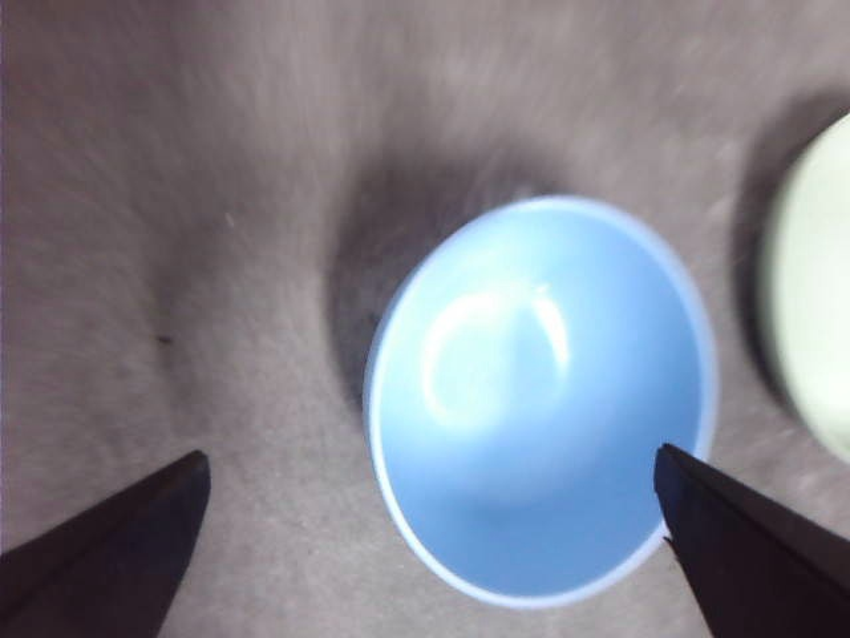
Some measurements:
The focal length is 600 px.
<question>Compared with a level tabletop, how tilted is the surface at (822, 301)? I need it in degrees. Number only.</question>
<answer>4</answer>
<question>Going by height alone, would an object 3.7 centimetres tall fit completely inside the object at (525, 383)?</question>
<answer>yes</answer>
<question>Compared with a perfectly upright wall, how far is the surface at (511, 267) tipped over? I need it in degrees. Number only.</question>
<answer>39</answer>
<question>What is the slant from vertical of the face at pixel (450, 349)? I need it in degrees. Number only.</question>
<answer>87</answer>
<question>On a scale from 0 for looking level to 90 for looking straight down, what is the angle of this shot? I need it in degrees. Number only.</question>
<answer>68</answer>
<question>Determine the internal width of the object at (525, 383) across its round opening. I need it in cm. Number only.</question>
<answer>13.4</answer>
